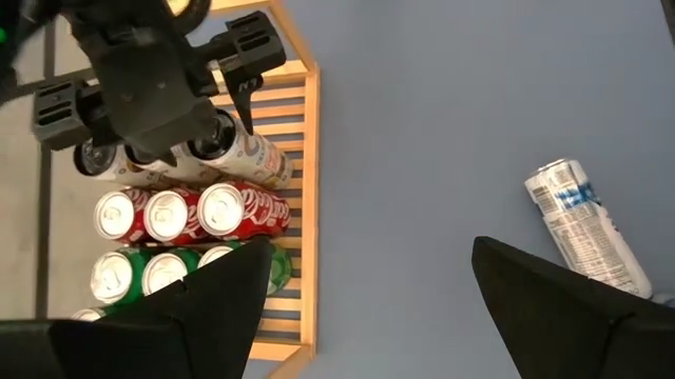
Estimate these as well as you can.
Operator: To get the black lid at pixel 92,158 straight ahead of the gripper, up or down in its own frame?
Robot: Down.
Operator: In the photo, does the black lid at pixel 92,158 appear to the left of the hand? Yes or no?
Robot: Yes.
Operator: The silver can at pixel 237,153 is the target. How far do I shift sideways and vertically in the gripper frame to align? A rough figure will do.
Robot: Left 114 mm; down 24 mm.
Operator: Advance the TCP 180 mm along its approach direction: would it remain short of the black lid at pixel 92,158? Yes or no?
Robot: Yes.
